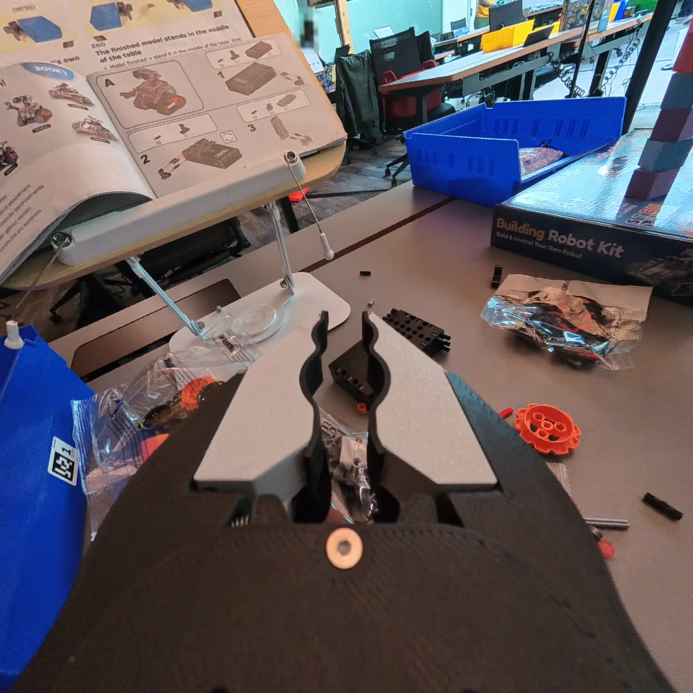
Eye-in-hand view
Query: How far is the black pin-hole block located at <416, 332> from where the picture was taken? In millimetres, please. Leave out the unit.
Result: 292
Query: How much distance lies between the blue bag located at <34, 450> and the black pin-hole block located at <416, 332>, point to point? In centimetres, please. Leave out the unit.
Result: 33.8
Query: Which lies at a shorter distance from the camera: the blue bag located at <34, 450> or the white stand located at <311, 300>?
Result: blue bag
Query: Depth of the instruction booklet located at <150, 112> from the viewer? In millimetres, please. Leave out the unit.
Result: 248
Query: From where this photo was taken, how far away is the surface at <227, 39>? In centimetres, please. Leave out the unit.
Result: 27.7
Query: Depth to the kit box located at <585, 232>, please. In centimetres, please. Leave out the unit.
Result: 30.8
